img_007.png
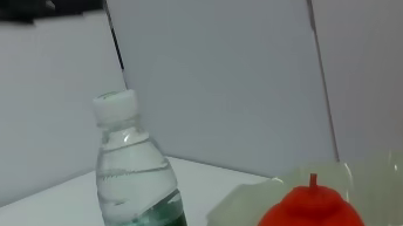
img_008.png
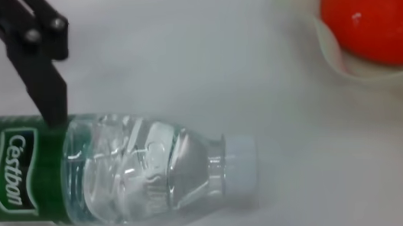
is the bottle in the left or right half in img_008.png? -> Left.
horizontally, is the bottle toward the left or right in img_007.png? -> Left.
